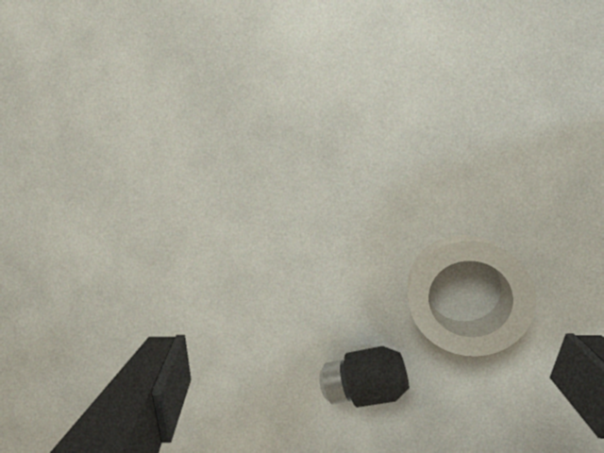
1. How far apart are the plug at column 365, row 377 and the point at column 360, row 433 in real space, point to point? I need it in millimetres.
48 millimeters
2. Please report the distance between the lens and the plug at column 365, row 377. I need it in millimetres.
164 millimeters
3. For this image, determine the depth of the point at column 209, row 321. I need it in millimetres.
207 millimeters
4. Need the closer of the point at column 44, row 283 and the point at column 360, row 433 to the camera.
the point at column 360, row 433
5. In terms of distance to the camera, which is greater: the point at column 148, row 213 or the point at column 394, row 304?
the point at column 148, row 213
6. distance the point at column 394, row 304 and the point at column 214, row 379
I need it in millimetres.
109 millimeters
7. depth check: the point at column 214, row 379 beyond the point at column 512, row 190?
yes
